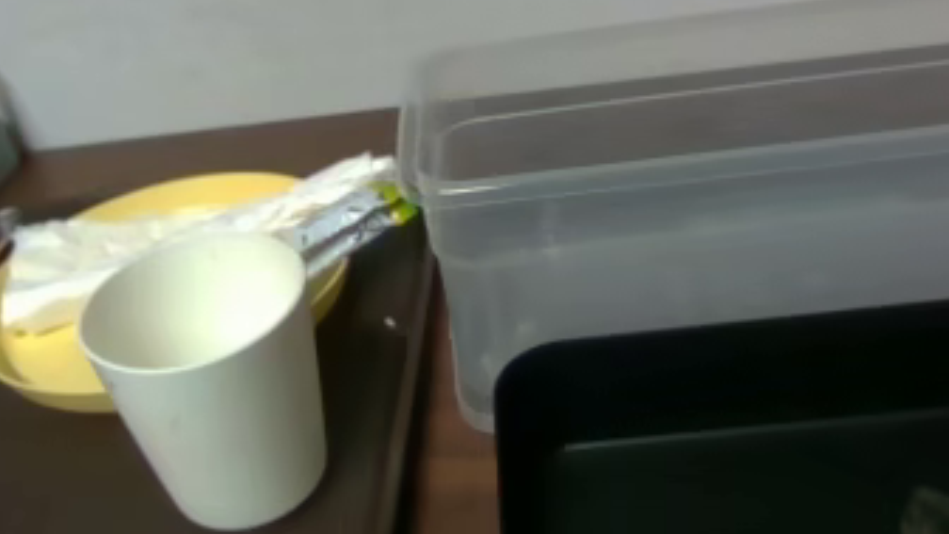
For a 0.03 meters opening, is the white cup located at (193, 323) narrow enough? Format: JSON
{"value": false}
